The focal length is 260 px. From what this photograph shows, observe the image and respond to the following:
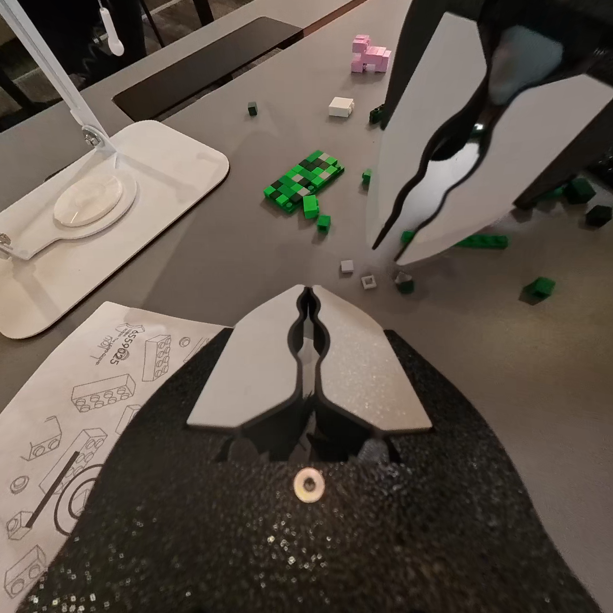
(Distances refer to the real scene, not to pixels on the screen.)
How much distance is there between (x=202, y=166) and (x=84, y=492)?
0.824ft

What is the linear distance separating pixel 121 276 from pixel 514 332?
0.27 m

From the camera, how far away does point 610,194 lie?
0.570 ft

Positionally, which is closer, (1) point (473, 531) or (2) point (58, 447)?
(1) point (473, 531)

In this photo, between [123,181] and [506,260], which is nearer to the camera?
[506,260]

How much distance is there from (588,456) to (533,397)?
2.9cm

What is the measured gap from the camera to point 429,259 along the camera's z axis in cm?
17.2

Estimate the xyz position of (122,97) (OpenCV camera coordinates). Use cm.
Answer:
(-23.7, -26.9, 33.1)

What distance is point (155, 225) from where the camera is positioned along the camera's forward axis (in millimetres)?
216

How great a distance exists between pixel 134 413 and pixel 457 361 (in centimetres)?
18.4

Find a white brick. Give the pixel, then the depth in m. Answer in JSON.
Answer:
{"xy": [341, 107], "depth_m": 0.246}

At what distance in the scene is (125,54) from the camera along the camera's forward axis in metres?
1.39

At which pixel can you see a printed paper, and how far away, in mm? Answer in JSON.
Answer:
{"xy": [66, 414], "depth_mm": 141}

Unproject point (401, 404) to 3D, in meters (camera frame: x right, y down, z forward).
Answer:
(0.026, 0.026, 0.069)

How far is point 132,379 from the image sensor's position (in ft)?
0.51

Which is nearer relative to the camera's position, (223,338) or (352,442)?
(352,442)

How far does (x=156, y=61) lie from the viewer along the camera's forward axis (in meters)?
0.36

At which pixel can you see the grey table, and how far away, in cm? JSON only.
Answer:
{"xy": [232, 265], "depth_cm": 19.2}

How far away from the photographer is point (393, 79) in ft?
0.36

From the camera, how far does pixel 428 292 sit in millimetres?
162
